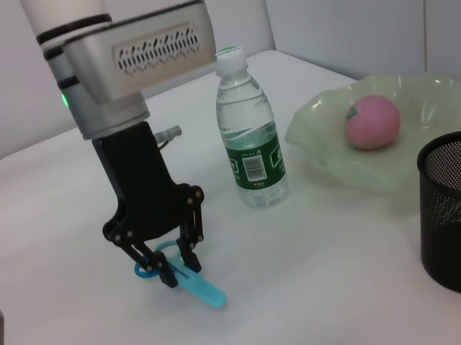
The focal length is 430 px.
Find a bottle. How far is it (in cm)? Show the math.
Location: (251, 138)
Endpoints: (227, 47), (267, 205)
Size in pixels = sqrt((267 - 227)**2 + (205 - 47)**2) = 163 px
Physical size ~ 17.9 cm
Distance = focal length * physical size / size in pixels = 430 * 17.9 / 163 = 47.2 cm
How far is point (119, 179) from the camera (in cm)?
32.7
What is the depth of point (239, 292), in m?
0.407
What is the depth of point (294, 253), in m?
0.430
